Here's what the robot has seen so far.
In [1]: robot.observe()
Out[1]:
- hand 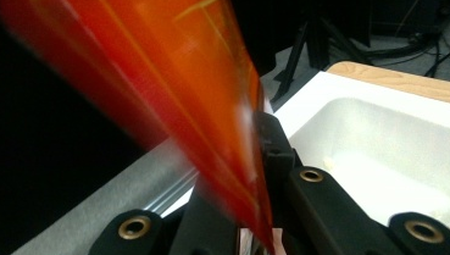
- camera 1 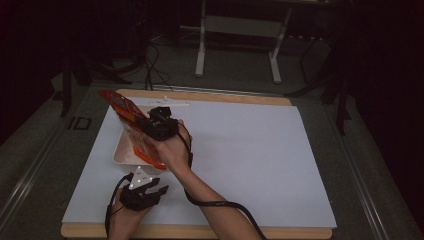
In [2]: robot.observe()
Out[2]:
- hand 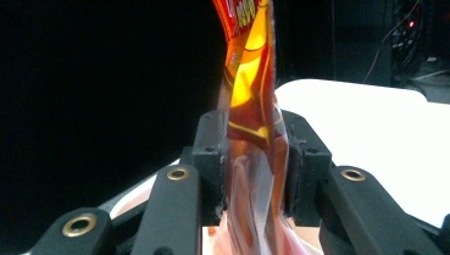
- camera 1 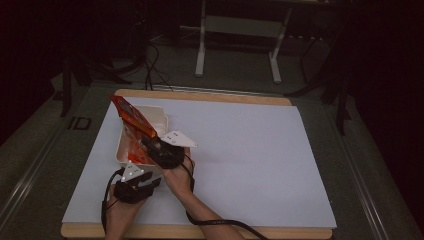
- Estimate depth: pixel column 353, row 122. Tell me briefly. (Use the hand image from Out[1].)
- Roughly 0.289 meters from the viewpoint.
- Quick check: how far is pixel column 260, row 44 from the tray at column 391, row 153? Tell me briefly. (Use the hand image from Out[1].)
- Best guess: 1.071 meters.
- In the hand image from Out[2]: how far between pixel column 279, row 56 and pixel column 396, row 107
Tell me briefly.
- Roughly 1.043 meters.
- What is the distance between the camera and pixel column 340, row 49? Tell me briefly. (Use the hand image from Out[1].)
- Somewhere near 1.347 meters.
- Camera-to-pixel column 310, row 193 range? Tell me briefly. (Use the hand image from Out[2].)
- Estimated at 0.079 meters.
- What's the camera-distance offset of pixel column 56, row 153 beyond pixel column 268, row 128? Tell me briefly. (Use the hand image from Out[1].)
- Pixel column 56, row 153 is 0.913 meters farther back.
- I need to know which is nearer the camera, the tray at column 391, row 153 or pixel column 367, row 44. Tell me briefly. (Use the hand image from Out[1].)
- The closer one is the tray at column 391, row 153.
